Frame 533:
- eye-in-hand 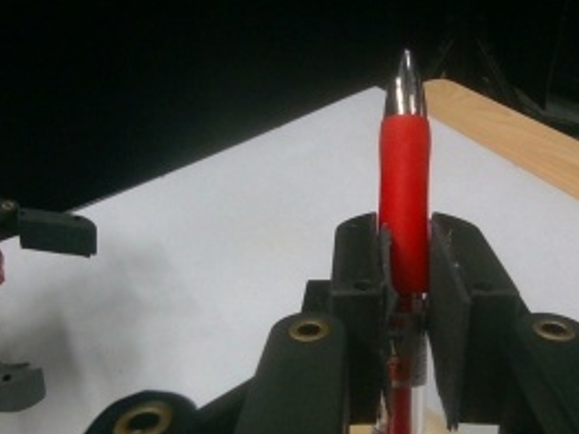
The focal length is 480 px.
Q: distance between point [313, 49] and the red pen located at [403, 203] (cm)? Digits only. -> 76.5
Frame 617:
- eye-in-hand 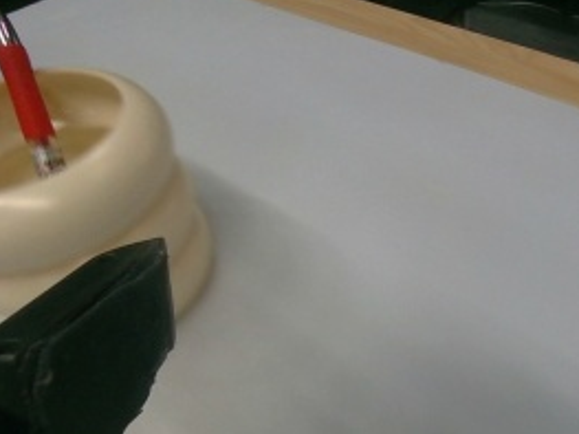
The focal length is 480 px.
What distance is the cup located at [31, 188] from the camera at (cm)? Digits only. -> 17.3
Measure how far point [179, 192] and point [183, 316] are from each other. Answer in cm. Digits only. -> 6.6
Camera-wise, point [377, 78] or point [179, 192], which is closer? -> point [179, 192]
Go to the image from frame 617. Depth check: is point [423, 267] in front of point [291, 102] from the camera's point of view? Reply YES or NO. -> YES.
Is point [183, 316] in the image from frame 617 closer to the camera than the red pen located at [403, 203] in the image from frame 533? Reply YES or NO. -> NO.
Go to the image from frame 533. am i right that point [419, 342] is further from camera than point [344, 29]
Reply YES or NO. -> NO.
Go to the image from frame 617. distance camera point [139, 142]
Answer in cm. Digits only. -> 18.8
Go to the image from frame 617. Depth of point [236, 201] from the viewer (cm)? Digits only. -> 29.6
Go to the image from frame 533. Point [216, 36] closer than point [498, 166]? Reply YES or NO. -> NO.
